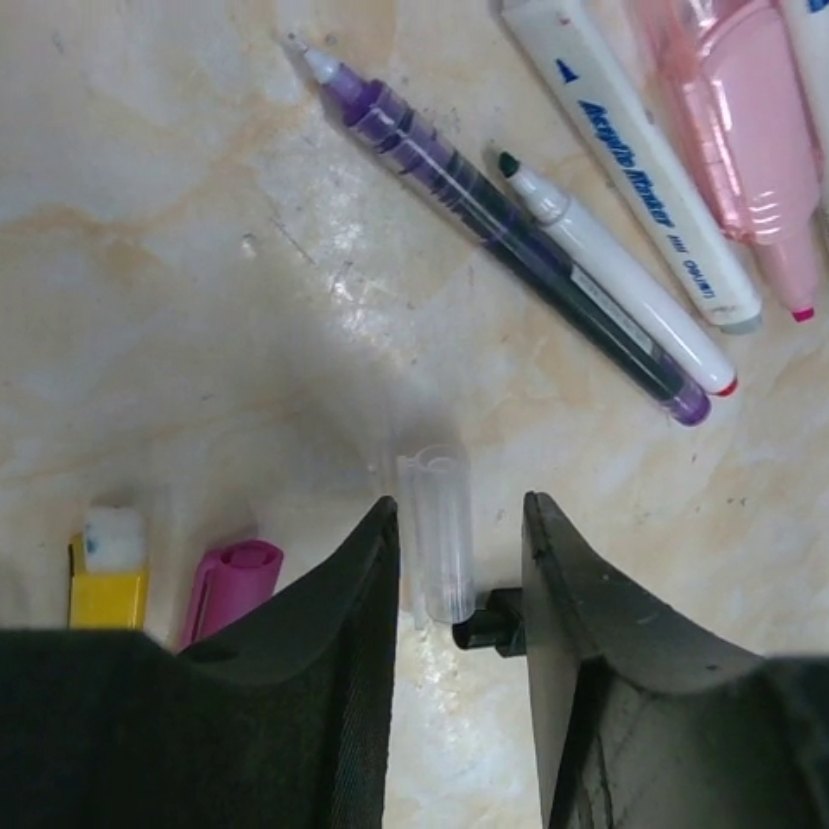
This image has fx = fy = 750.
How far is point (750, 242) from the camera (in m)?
0.164
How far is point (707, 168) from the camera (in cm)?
15.1
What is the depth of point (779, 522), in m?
0.230
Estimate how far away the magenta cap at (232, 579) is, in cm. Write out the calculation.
Real span: about 2.0 cm
Edge pixels: (189, 605), (281, 551)
Span in pixels = sqrt((281 - 189)^2 + (605 - 551)^2) = 107 px
Distance = focal length * real span / span in pixels = 750 * 2.0 / 107 = 14.0 cm
